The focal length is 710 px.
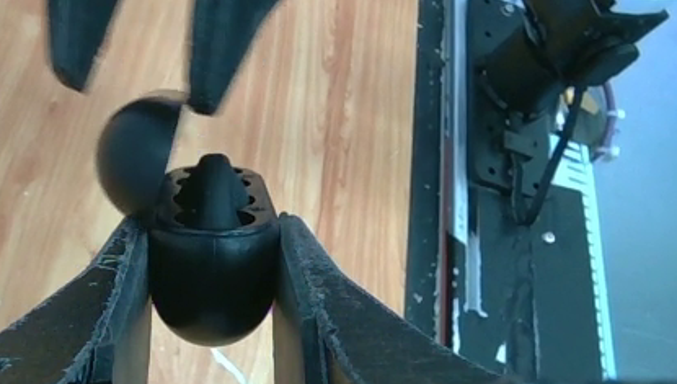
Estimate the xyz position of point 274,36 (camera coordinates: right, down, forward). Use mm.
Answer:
(-50, -121, 545)

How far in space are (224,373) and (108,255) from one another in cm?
32.2

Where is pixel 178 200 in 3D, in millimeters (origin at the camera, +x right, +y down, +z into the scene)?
(-28, 1, 122)

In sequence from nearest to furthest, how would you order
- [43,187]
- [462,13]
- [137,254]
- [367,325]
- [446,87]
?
1. [367,325]
2. [137,254]
3. [43,187]
4. [446,87]
5. [462,13]

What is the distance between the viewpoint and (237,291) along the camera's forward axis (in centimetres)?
12.0

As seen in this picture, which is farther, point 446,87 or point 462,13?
point 462,13

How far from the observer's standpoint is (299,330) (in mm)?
99

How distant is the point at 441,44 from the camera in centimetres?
62.5

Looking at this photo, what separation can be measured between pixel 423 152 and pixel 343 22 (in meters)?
0.126

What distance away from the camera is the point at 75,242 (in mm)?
409

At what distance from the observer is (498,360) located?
1.667 ft

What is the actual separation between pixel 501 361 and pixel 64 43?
1.395 ft

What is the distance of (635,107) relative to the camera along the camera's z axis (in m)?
0.691

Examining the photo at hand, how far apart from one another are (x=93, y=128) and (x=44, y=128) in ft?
0.104

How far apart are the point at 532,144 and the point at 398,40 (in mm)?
137

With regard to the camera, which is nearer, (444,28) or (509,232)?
(509,232)

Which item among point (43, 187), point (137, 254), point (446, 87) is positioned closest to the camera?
point (137, 254)

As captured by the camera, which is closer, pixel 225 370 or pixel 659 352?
pixel 225 370

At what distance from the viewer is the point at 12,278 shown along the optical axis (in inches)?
15.10

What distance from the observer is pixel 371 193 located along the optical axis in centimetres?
52.1

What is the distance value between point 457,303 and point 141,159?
0.418 meters

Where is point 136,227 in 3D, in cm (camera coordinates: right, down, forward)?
(-3.7, 0.7, 12.5)

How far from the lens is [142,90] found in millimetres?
471
